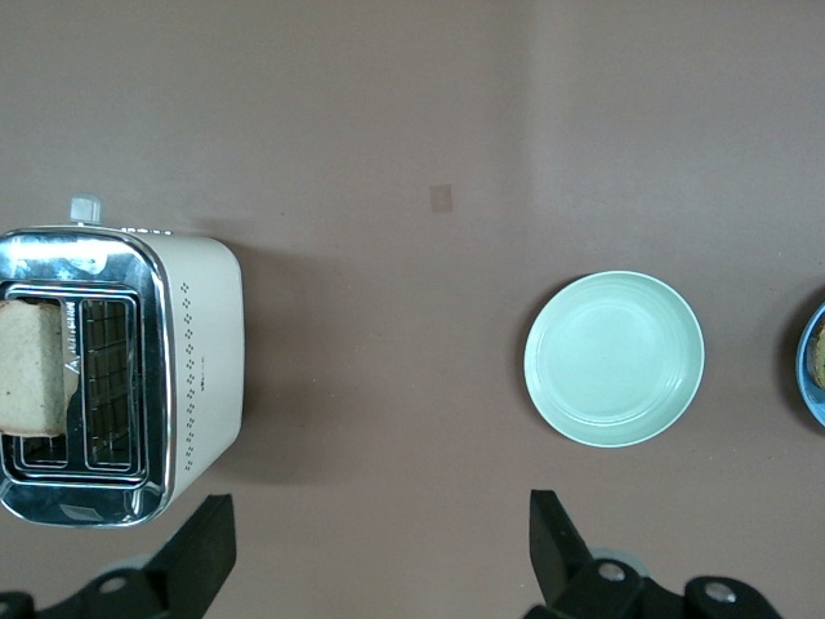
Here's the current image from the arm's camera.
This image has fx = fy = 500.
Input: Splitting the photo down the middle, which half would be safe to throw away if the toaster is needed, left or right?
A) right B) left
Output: A)
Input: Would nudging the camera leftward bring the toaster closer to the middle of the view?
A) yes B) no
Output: A)
